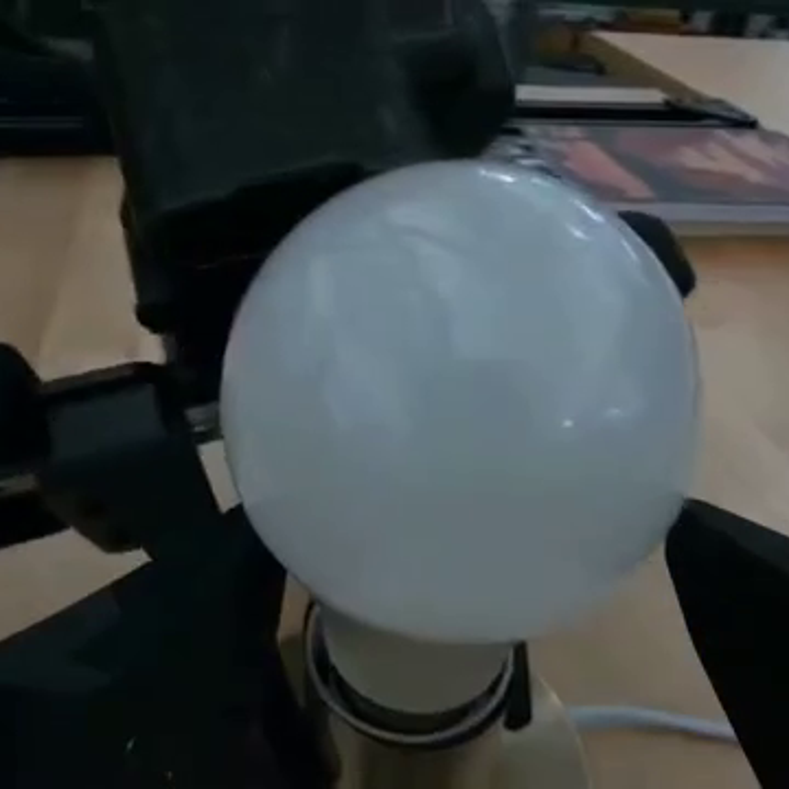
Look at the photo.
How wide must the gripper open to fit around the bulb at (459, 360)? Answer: I'd estimate 5.4 cm.
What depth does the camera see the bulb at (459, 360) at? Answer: The camera is 7.3 cm from the bulb at (459, 360).
